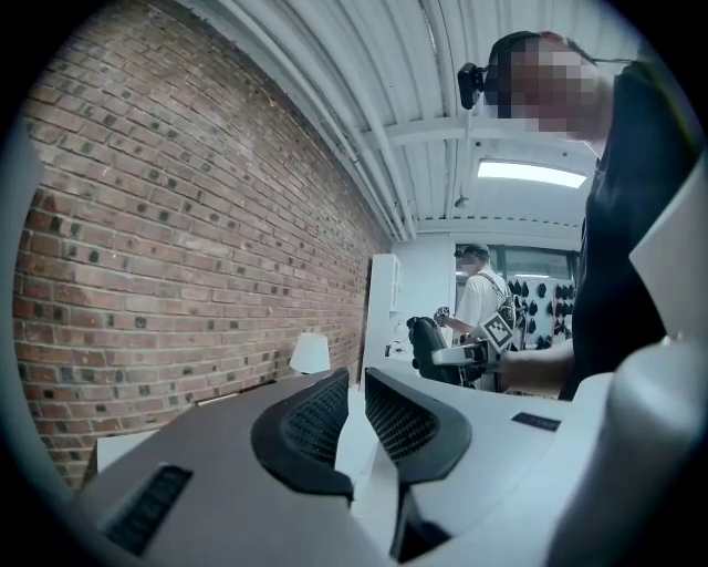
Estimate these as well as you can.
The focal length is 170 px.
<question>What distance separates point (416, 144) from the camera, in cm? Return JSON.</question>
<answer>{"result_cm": 143.5}</answer>
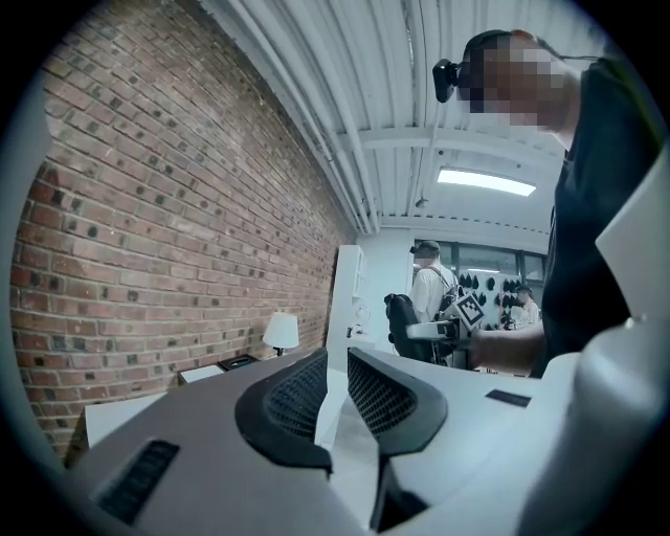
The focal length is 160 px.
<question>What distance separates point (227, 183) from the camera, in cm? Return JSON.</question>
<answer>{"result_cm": 65.5}</answer>
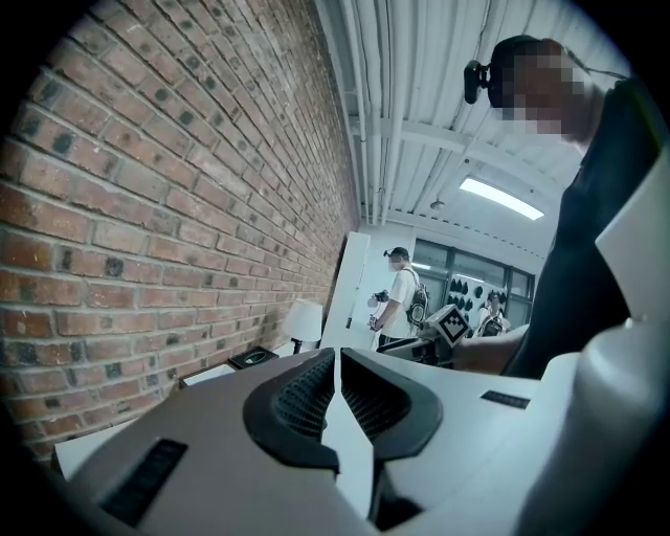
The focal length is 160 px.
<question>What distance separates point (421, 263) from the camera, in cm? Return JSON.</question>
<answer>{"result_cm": 321.4}</answer>
